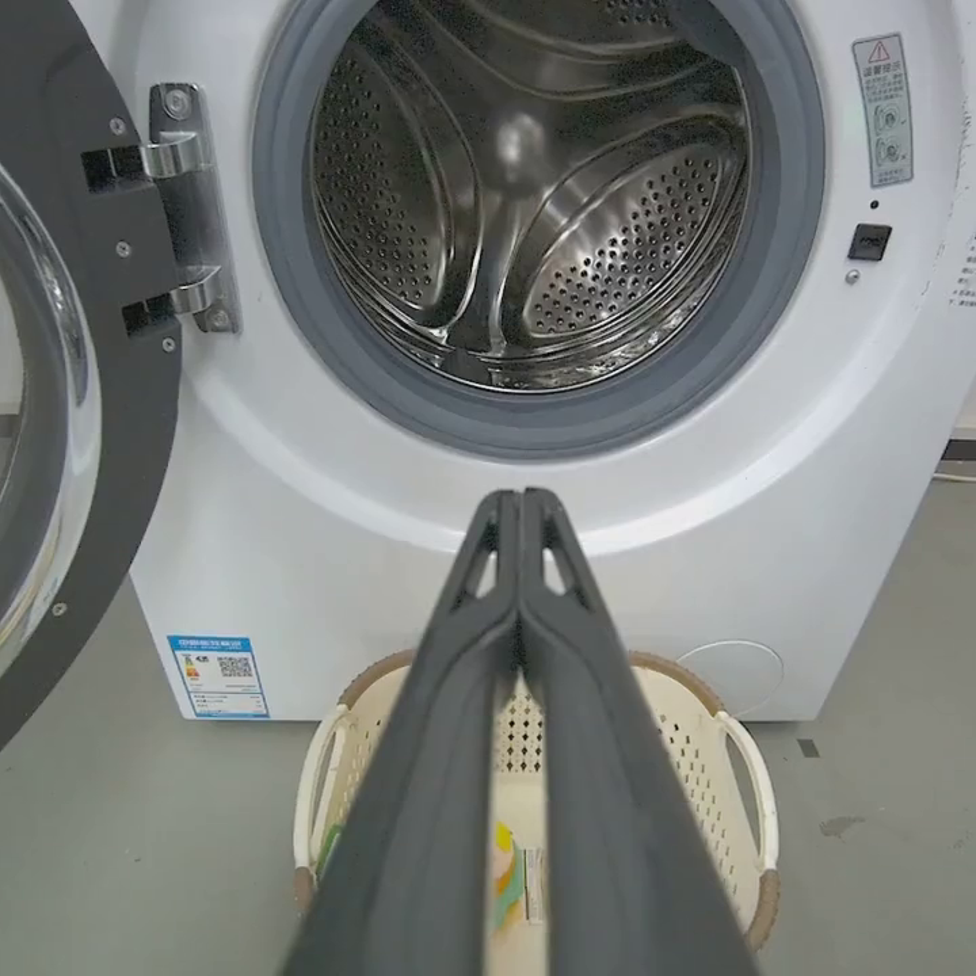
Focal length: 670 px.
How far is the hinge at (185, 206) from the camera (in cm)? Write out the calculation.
True size ≈ 13.9 cm
Edge pixels: (164, 82), (207, 331)
Apparent size = √((207 - 164)² + (331 - 82)²) = 253 px
Distance = focal length · true size / apparent size = 670 · 13.9 / 253 = 36.8 cm
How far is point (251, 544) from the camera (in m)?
0.491
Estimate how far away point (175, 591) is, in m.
0.515
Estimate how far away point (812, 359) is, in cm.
45.0
